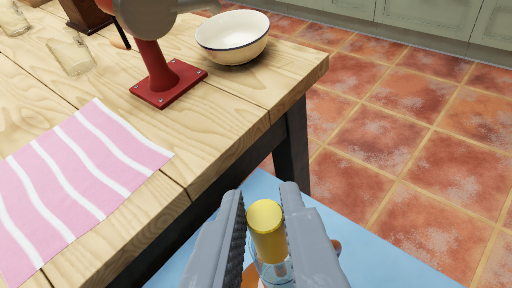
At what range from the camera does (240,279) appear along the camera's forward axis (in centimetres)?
14.2

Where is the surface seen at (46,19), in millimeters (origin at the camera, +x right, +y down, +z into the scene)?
(-721, -428, 1111)

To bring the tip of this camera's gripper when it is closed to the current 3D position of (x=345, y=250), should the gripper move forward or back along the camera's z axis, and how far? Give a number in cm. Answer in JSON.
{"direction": "forward", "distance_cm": 32.5}

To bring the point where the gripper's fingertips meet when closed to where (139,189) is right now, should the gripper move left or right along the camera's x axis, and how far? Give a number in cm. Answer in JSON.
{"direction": "left", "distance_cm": 19.9}

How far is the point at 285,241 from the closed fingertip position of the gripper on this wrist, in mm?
31

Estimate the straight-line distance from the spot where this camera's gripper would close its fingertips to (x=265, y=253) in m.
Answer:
0.035

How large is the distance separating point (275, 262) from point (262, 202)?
49 mm

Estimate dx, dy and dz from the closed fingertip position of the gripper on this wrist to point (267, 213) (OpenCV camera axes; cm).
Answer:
(0.3, 0.5, -0.6)

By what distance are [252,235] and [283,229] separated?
0.020 meters

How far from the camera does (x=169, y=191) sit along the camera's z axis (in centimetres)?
52.8

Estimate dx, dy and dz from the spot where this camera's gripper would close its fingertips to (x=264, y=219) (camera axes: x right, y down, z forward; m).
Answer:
(0.001, 0.008, -0.008)

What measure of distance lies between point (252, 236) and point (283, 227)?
0.021 metres

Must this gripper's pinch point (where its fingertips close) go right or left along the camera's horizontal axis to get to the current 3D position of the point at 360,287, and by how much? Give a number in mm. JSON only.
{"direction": "right", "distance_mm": 154}

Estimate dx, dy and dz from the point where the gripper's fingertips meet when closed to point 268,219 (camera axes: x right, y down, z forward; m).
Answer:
(0.003, 0.008, -0.009)

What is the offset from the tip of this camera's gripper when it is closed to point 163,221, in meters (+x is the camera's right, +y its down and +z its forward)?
(-0.154, 0.087, 0.316)

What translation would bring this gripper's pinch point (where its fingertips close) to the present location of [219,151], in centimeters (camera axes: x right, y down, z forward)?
(-6.9, -2.5, 36.6)

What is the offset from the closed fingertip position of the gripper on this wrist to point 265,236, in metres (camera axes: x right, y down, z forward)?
(0.001, 0.018, -0.011)

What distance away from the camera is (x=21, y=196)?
22.40 inches

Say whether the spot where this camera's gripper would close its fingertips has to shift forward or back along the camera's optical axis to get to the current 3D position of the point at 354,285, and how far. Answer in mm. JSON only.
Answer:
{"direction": "forward", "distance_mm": 287}

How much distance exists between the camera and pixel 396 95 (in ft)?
6.266
